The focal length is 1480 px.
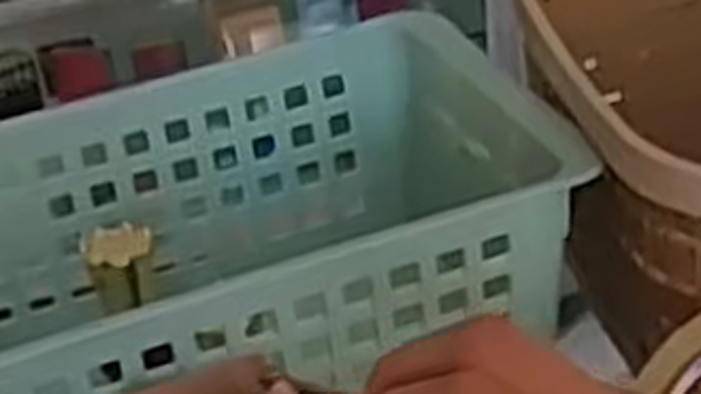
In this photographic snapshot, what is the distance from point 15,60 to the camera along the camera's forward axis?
6.057ft

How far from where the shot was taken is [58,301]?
52.8cm

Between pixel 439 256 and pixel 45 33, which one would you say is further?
pixel 45 33

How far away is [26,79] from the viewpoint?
183.7cm

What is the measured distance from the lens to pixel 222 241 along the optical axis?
541mm

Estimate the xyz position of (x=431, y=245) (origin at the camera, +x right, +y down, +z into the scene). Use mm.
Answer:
(24, 14, 433)

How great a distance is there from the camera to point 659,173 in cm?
41.1

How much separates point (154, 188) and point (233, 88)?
45mm

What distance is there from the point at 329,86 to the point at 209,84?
4.5cm

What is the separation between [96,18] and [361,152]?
4.543 feet

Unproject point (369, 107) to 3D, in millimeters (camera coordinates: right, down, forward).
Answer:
(7, -33, 547)

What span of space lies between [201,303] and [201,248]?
12.6 centimetres

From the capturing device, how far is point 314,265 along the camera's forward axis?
0.422 meters

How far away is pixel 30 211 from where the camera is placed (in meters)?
0.511

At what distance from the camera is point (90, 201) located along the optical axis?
51.7 centimetres

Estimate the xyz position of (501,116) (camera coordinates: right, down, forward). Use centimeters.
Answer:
(4.9, -2.6, 47.3)

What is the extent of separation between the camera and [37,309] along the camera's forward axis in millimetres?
526

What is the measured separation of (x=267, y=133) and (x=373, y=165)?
0.047 metres
